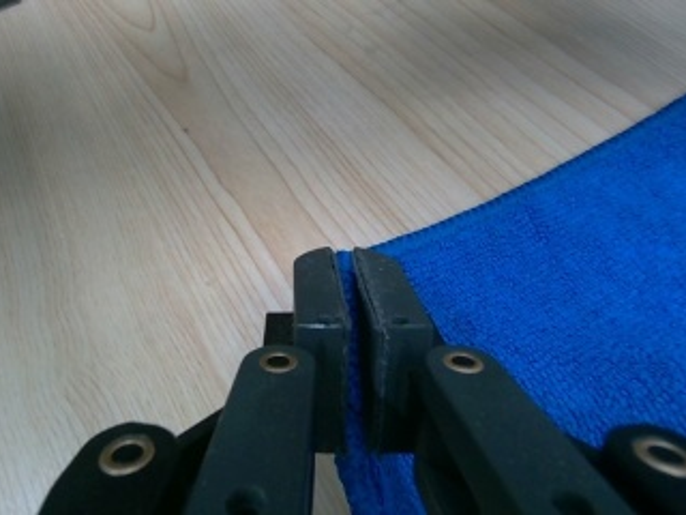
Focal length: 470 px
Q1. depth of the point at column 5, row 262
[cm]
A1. Roughly 14.0cm.

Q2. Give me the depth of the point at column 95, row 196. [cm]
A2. The point at column 95, row 196 sits about 15.3cm away.

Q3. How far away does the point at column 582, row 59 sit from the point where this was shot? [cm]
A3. It's roughly 18.6cm from the lens.

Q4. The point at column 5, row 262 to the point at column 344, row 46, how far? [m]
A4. It's about 0.149m.

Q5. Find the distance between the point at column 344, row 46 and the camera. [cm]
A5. Its depth is about 19.2cm.

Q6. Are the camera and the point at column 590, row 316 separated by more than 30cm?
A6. no

